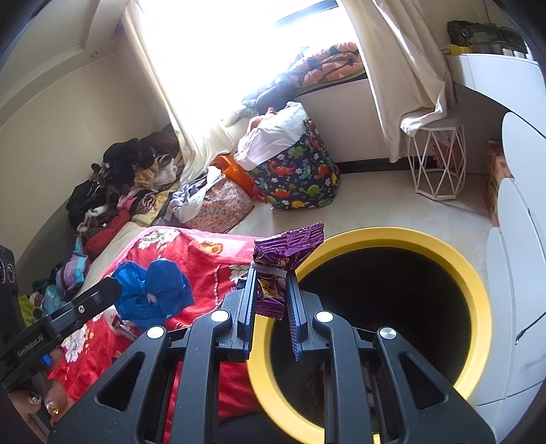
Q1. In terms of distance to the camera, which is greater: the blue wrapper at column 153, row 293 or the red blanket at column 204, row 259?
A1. The red blanket is farther.

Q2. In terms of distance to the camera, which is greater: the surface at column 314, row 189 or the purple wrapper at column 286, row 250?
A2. The surface at column 314, row 189 is farther.

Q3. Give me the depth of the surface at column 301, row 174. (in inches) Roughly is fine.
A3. Around 45 in.

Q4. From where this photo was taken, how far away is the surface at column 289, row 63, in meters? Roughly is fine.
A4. About 1.17 m from the camera.

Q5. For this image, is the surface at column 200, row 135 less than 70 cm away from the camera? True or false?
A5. false

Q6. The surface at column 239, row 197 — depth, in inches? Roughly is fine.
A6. Depth: 63 in.

